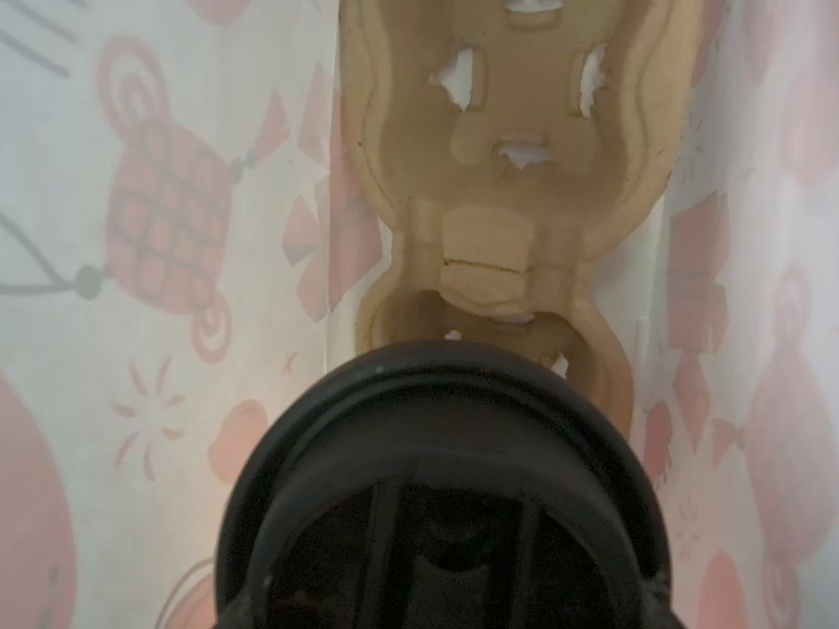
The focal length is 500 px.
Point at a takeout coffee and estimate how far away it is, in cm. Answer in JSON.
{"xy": [441, 421], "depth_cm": 8.1}
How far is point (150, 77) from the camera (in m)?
0.091
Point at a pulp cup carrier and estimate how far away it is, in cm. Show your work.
Position in the image: (524, 78)
Endpoints: (343, 137), (676, 160)
Apparent size = √((676 − 343)² + (160 − 137)²) = 334 px
Real size ≈ 10.7 cm
Distance = focal length × real size ÷ apparent size = 500 × 10.7 ÷ 334 = 16.0 cm
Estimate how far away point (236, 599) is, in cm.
8.5
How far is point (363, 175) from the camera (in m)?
0.173
